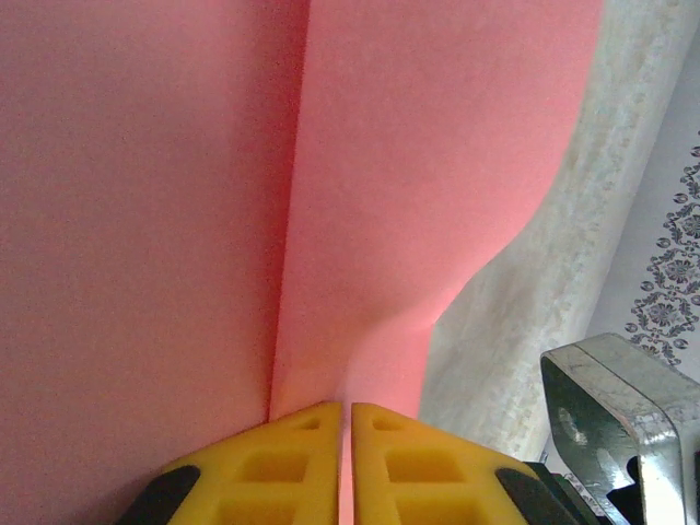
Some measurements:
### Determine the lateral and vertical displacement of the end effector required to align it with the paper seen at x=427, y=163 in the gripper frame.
1.8 cm to the right and 5.0 cm up

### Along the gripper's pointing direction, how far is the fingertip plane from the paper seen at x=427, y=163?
2.7 cm

